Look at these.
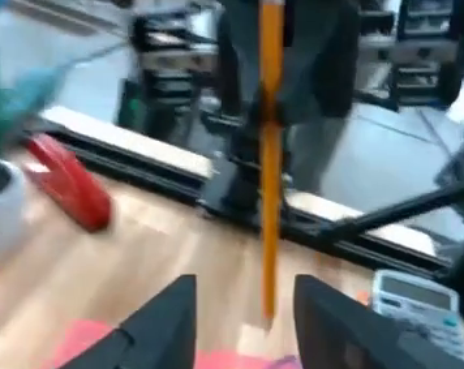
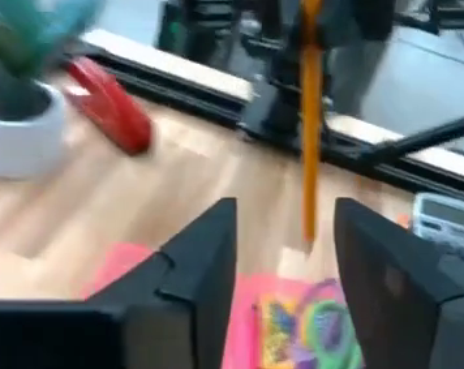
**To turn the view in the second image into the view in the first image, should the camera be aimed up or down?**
up

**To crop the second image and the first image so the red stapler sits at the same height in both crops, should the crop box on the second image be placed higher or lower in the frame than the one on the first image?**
higher

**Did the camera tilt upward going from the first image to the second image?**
no

